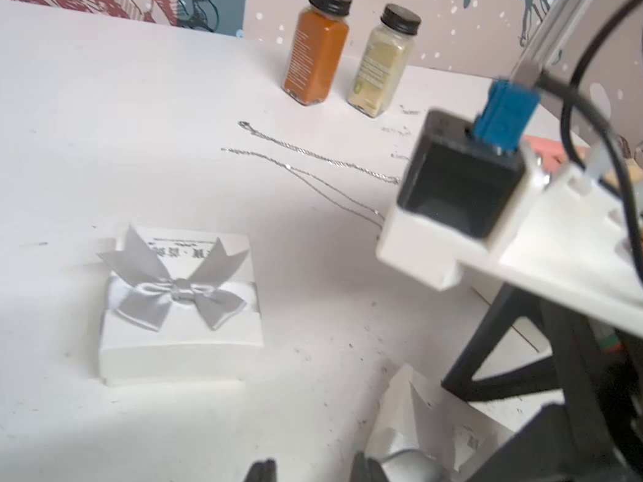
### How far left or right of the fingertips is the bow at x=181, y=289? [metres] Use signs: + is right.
-0.065

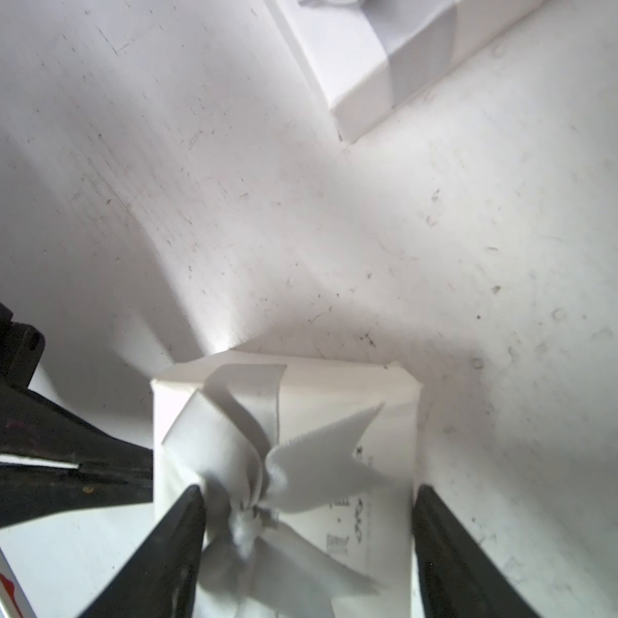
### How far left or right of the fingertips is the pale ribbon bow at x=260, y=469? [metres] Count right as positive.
-0.013

